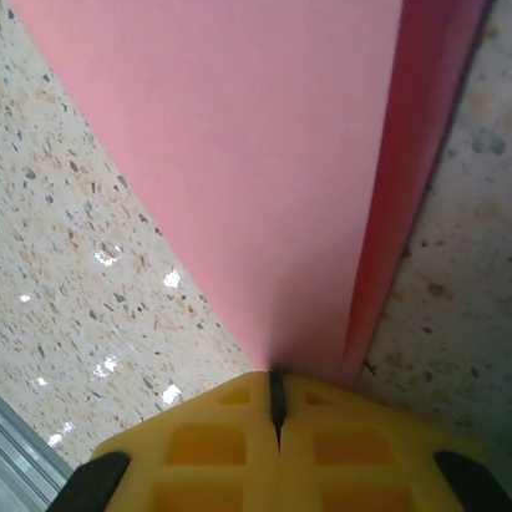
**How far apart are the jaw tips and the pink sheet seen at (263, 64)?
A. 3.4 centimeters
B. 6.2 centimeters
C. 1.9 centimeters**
B

